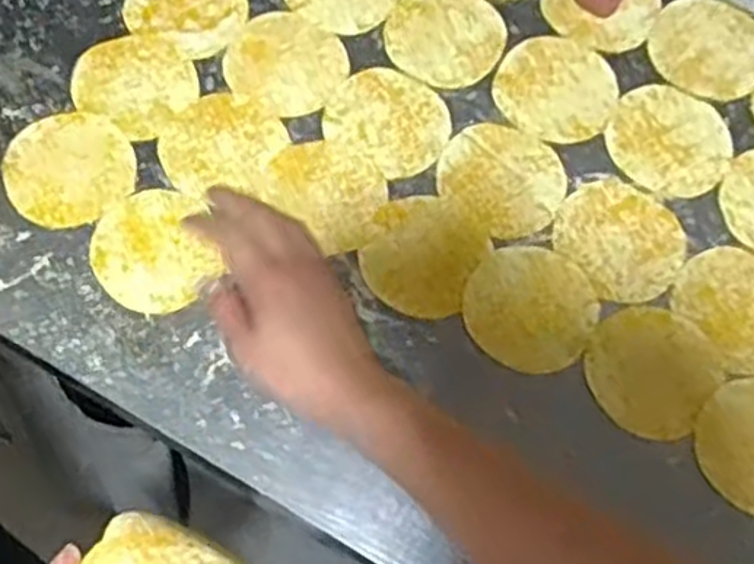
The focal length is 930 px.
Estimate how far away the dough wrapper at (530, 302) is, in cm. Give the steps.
Opposite edges: (461, 310), (599, 310)
Actual size ≈ 8.7 cm
Size in the image = 599 − 461 = 138 px
Distance from the camera = focal length × actual size ÷ size in the image = 930 × 8.7 ÷ 138 = 58.6 cm
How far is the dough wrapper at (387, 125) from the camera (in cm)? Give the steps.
Opposite edges: (340, 87), (440, 156)
Actual size ≈ 8.3 cm
Size in the image = √((440 − 340)² + (156 − 87)²) = 121 px
Distance from the camera = focal length × actual size ÷ size in the image = 930 × 8.3 ÷ 121 = 63.8 cm
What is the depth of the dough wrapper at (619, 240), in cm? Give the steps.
Opposite edges: (571, 193), (668, 289)
Actual size ≈ 9.0 cm
Size in the image = √((668 − 571)² + (289 − 193)²) = 136 px
Distance from the camera = focal length × actual size ÷ size in the image = 930 × 9.0 ÷ 136 = 61.5 cm
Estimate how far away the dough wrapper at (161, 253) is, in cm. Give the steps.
Opposite edges: (87, 257), (218, 257)
Actual size ≈ 8.3 cm
Size in the image = 218 − 87 = 131 px
Distance from the camera = focal length × actual size ÷ size in the image = 930 × 8.3 ÷ 131 = 58.9 cm
